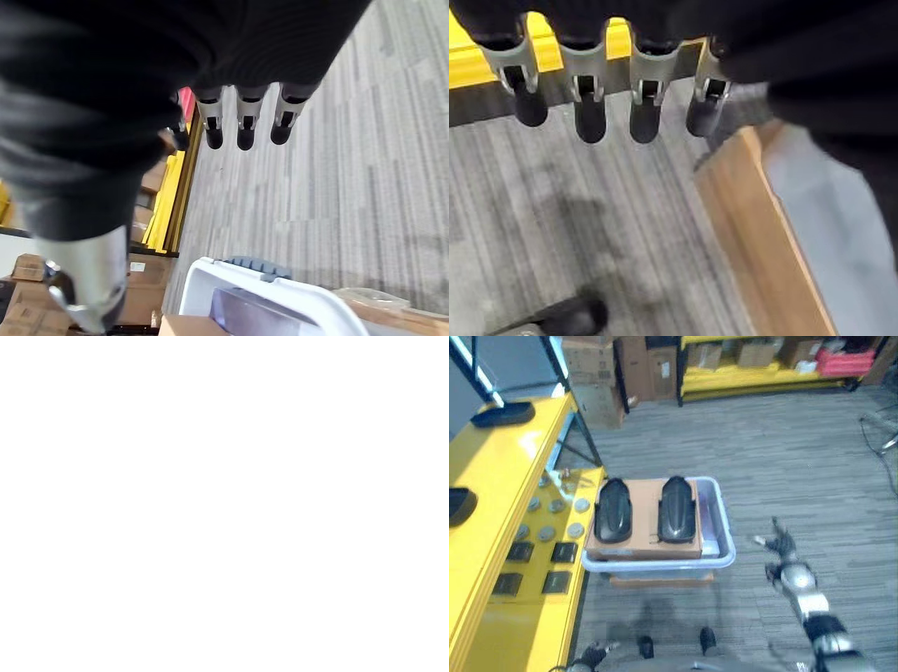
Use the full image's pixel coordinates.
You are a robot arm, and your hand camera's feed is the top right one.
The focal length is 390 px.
Seen from the camera, which is farther off, the point at [627, 219] or the point at [683, 21]?
(A) the point at [683, 21]
(B) the point at [627, 219]

(B)

Estimate the distance from the camera to the point at [535, 187].
(A) 0.562 metres
(B) 0.856 metres

(A)

Is it the point at [699, 10] or the point at [453, 266] that's closer to the camera?
(A) the point at [453, 266]
(B) the point at [699, 10]

(B)

